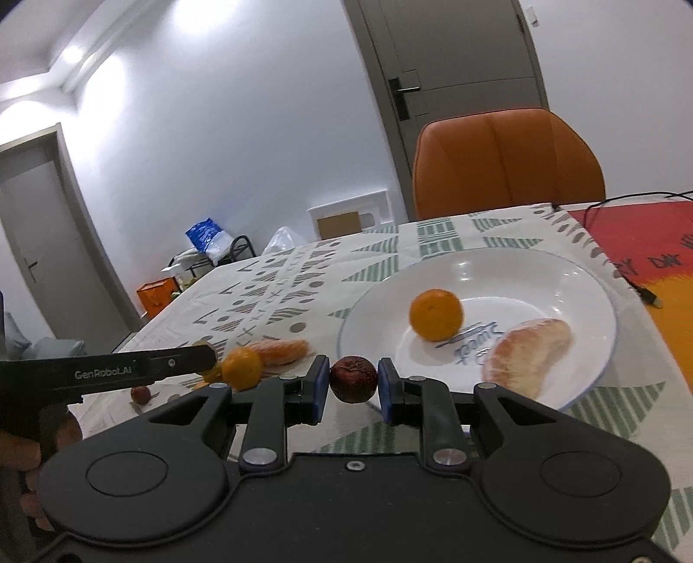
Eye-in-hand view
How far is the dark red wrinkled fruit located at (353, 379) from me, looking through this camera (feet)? 0.4 feet.
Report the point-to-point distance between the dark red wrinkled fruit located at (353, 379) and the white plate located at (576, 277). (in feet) 0.7 feet.
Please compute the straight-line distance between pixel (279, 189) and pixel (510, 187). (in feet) 4.7 feet.
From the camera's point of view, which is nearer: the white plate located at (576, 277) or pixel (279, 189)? The white plate located at (576, 277).
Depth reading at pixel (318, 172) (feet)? 5.7 feet.
